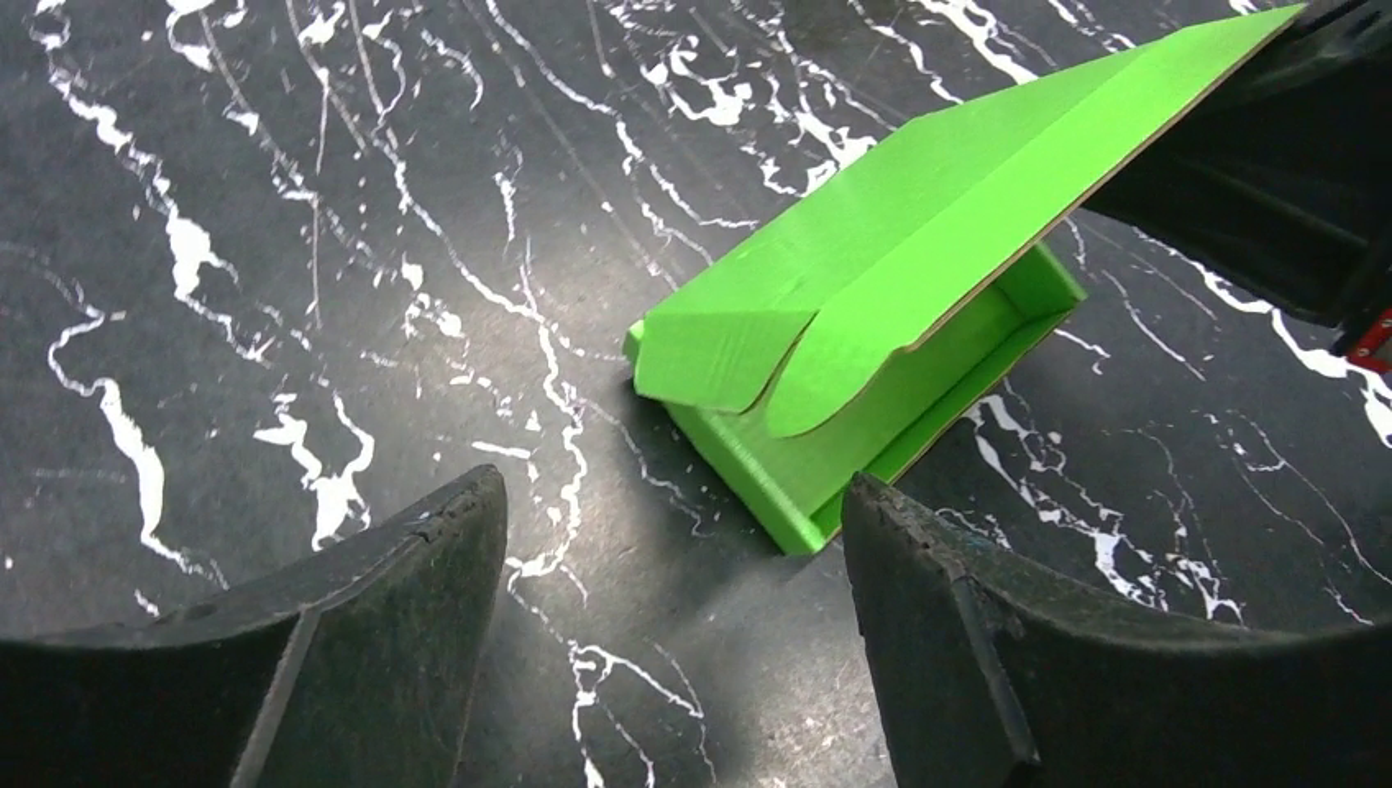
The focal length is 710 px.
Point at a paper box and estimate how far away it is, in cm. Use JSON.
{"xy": [815, 357], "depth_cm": 12.9}
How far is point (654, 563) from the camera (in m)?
0.208
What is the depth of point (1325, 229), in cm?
15.6
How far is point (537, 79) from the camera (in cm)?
26.5
